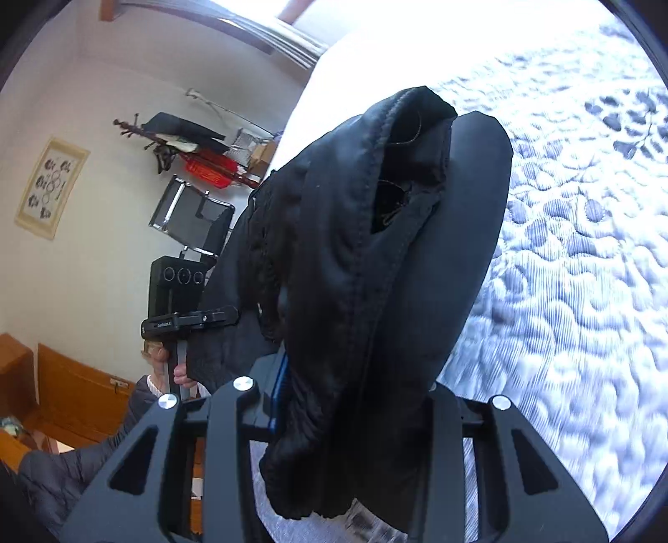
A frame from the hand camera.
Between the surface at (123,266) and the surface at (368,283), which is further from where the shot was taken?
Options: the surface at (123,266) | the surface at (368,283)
the surface at (123,266)
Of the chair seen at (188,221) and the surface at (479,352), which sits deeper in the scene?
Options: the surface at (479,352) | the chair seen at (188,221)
the chair seen at (188,221)
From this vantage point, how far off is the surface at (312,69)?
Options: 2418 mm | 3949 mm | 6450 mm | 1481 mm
1481 mm
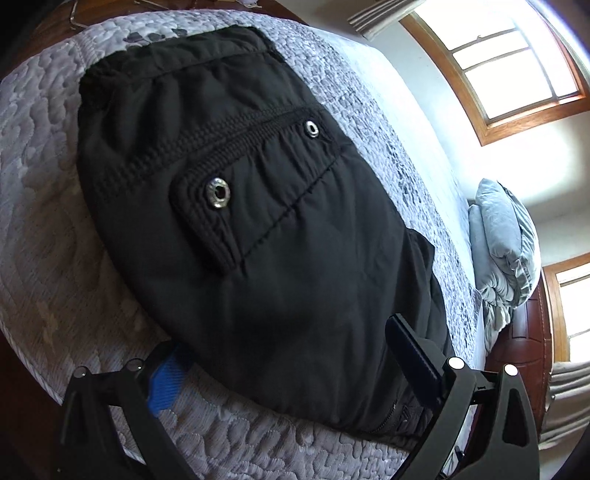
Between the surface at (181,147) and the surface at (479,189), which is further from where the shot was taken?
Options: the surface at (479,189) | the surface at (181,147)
the surface at (479,189)
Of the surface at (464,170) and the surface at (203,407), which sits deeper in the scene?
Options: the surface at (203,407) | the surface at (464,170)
the surface at (464,170)
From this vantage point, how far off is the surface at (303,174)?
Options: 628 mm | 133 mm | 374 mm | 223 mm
133 mm
